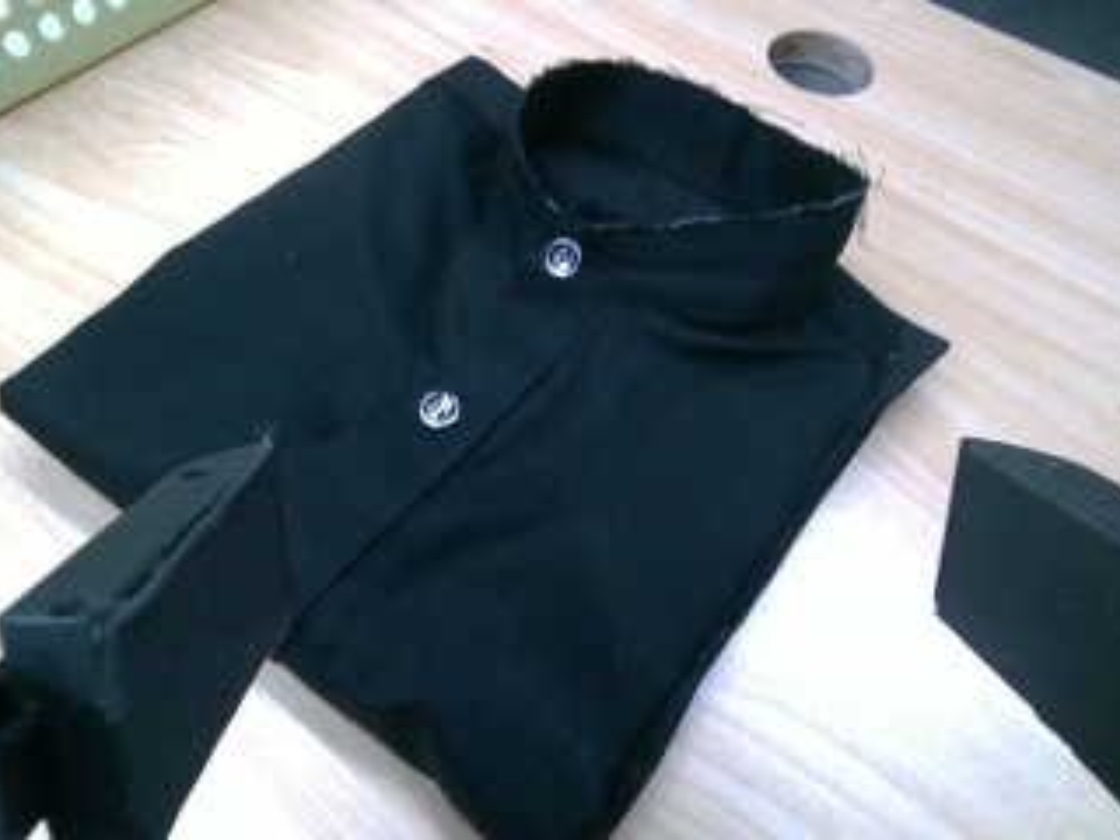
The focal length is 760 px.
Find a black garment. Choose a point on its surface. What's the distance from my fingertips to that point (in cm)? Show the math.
Where the fingertips would meet: at (598, 464), depth ≈ 11.2 cm
Black garment: at (547, 257), depth ≈ 22.8 cm
Ahead = object depth - fingertip depth = 22.8 - 11.2 = 11.6 cm
Right of the fingertips ≈ -0.6 cm
Down from the fingertips ≈ -5.5 cm
Total distance = √(ahead² + right² + down²) = √(11.6² + (-0.6)² + (-5.5)²) = 12.9 cm
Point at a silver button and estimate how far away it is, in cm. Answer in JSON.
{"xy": [439, 404], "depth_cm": 21.3}
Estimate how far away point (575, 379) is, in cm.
22.2
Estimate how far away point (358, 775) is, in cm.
19.0
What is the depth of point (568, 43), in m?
0.350
